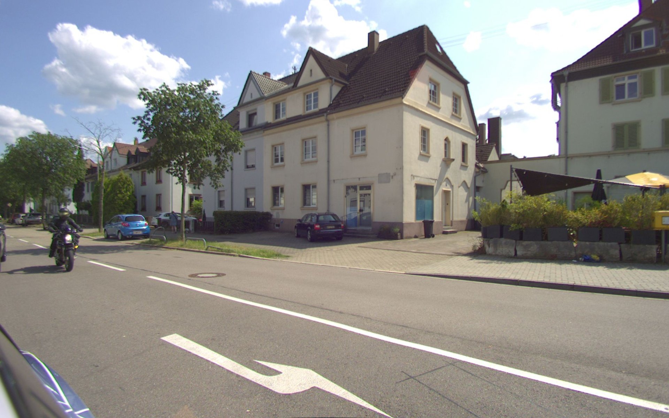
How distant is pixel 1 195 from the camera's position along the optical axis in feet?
177

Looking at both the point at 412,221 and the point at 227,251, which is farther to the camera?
the point at 412,221

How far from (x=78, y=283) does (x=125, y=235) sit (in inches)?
551

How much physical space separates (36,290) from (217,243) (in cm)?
987

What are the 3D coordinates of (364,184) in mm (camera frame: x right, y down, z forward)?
(1994, -1262, 19662)

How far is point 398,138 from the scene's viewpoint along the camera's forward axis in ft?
59.8

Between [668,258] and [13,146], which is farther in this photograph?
[13,146]

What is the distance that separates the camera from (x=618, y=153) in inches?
858

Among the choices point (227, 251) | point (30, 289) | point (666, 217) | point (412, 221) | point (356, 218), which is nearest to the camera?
point (30, 289)

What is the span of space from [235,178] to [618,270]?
25140 millimetres

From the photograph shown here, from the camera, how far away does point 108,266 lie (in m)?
9.95

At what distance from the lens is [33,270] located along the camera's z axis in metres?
9.35

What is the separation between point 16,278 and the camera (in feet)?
26.9

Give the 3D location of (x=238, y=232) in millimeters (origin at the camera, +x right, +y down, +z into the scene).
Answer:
(-6134, 1589, 23493)

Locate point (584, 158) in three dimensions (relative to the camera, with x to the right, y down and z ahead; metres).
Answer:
(16.80, -3.16, 22.93)

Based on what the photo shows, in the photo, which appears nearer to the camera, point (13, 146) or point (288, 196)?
point (288, 196)

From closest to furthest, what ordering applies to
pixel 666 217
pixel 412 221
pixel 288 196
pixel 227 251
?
1. pixel 666 217
2. pixel 227 251
3. pixel 412 221
4. pixel 288 196

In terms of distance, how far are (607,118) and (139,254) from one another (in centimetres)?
2754

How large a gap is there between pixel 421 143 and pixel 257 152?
12729 mm

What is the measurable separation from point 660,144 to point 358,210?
18377 mm

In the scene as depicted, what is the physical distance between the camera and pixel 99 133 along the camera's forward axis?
75.1 feet

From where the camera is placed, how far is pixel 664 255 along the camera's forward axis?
379 inches

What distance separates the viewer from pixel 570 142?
2336 centimetres
